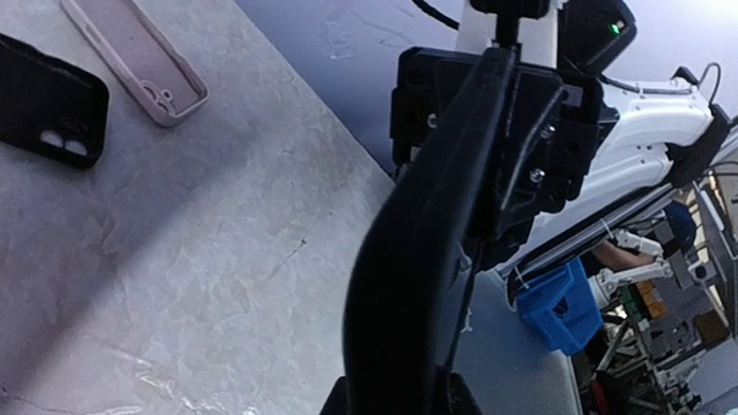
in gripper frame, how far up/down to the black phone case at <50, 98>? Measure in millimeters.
up by 41mm
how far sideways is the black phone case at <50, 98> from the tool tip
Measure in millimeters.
left by 214mm
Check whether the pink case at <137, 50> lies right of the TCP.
no
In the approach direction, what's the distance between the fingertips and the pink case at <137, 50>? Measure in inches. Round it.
10in
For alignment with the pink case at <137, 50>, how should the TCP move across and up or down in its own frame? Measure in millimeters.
left by 210mm, then up by 49mm
